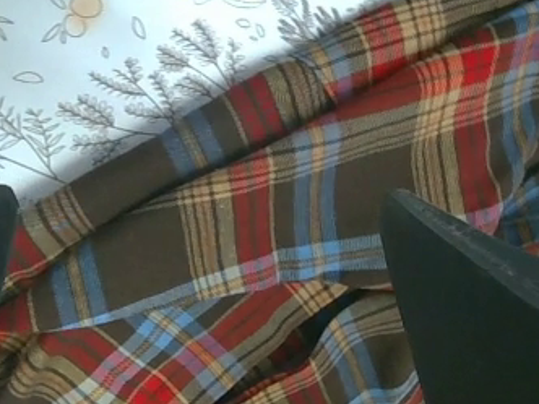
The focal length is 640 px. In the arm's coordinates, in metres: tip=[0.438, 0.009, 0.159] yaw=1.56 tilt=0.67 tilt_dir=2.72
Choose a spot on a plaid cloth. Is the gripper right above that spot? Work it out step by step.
Plaid cloth: pixel (202, 352)
Where the gripper would land: (105, 85)
Error right in the picture ≈ 0.040 m
Error up in the picture ≈ -0.134 m
Picture right, in the arm's axes = (cos(yaw), sin(yaw)) = (cos(1.56), sin(1.56)) = (0.011, 1.000)
Picture up, in the arm's axes = (-sin(yaw), cos(yaw)) = (-1.000, 0.011)
Move = error right · picture right + error up · picture up = 0.040 · (0.011, 1.000) + (-0.134) · (-1.000, 0.011) = (0.134, 0.039) m
New position = tip + move = (0.438, 0.009) + (0.134, 0.039) = (0.572, 0.048) m
Length of the move = √(0.134² + 0.039²) = 0.140 m
Lined up (within 0.02 m)? 0.140 ≥ 0.02, so no
